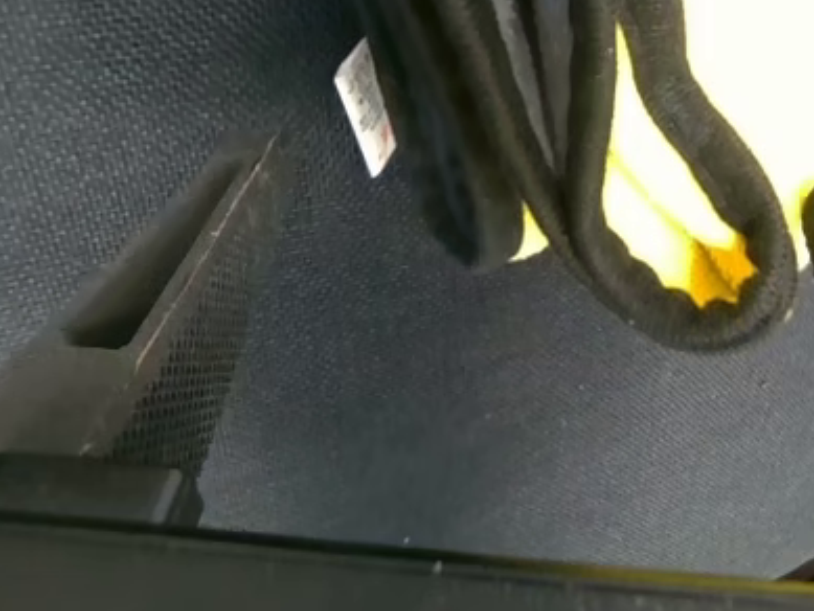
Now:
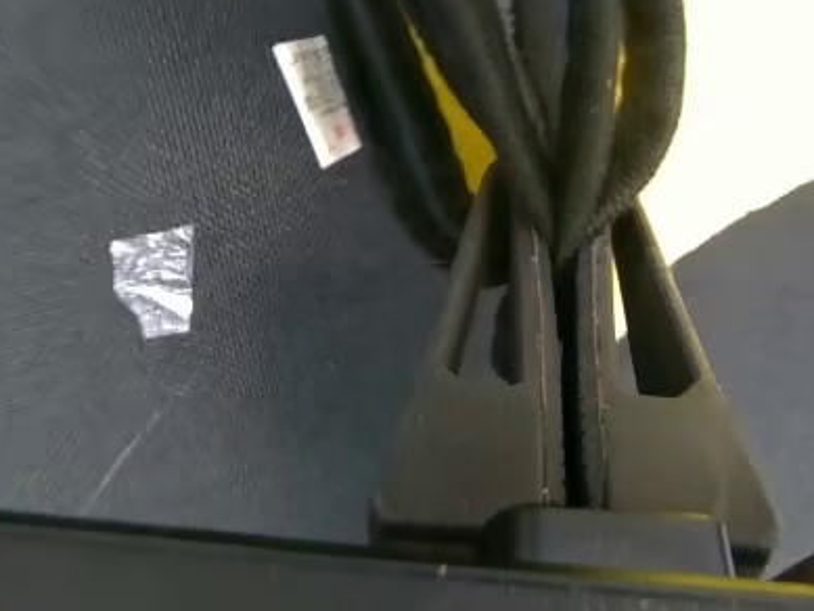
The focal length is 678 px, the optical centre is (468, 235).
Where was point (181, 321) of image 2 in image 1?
hidden
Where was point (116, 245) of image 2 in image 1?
hidden
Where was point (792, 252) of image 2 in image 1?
out of view
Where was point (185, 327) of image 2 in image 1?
hidden
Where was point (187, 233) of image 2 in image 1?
hidden
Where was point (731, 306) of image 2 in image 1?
hidden
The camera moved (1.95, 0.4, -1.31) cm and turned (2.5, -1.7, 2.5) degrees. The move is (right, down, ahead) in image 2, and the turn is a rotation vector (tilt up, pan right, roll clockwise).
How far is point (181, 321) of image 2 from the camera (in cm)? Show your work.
Same point in image 1: hidden, so can't triangulate
Depth by eye ≈ 15.3 cm
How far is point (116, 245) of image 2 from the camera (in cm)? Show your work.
Same point in image 1: hidden, so can't triangulate
Depth by eye ≈ 14.3 cm
